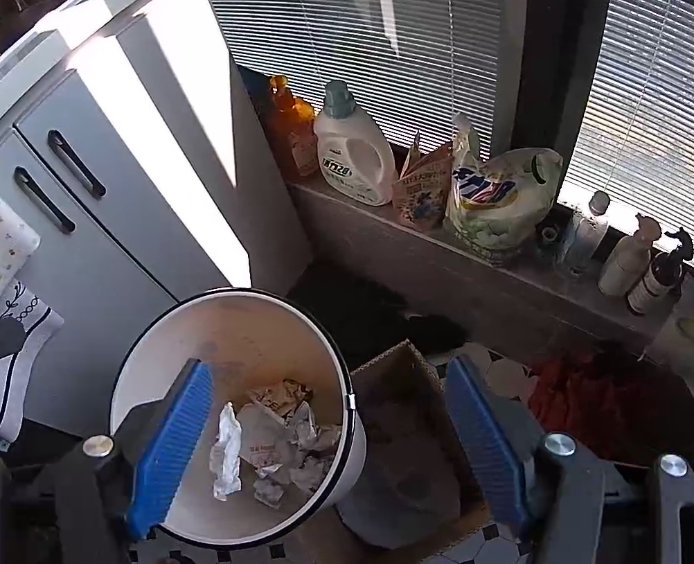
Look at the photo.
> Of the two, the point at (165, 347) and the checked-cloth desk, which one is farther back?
I don't see a checked-cloth desk.
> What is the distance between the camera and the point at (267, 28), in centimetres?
It's about 68.4 cm away.
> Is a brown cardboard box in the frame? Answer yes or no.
Yes.
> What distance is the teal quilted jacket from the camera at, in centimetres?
I don't see any teal quilted jacket in this image.
